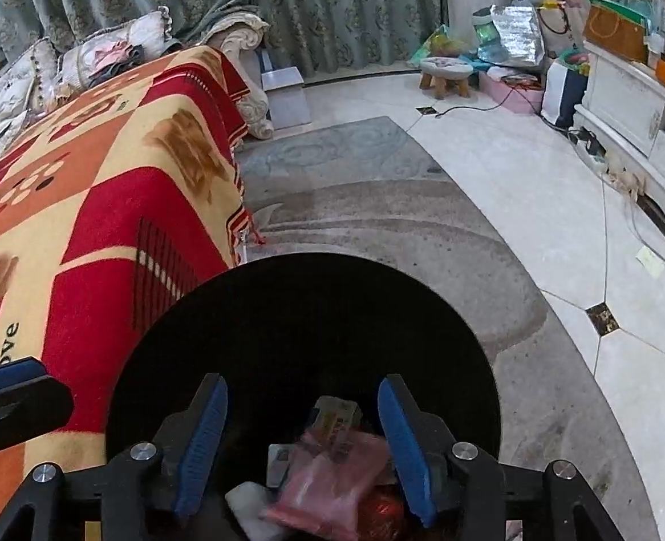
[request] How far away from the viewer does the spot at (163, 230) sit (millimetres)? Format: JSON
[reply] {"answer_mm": 278}
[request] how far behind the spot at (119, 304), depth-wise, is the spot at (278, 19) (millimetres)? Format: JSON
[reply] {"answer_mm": 1352}
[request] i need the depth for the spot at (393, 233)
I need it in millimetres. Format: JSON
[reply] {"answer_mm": 885}
